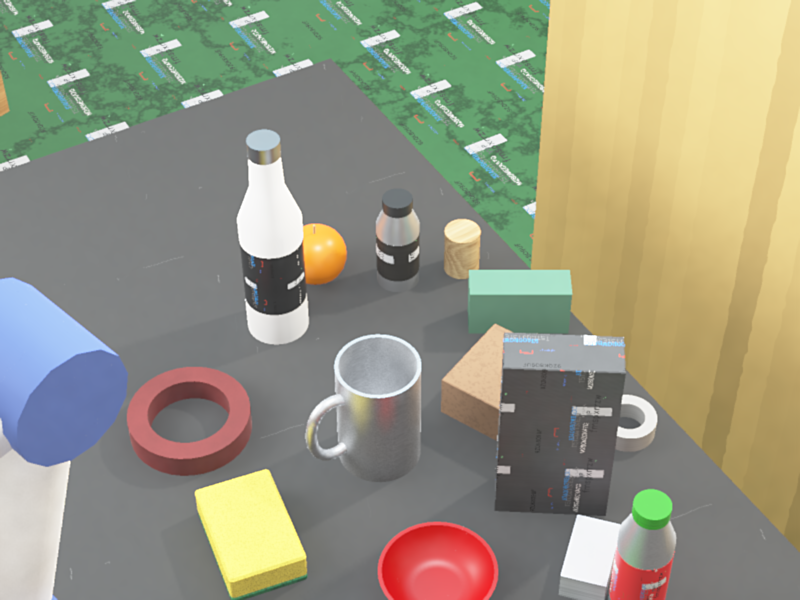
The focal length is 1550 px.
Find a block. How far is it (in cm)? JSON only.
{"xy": [589, 559], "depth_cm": 130.6}
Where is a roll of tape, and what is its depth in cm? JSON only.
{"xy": [192, 452], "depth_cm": 139.6}
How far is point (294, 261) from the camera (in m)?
1.462
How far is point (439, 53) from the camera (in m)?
3.105
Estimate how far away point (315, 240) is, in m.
1.550
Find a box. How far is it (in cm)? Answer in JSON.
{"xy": [558, 422], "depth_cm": 128.9}
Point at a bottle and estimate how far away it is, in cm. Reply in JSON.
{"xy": [644, 550], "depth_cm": 122.2}
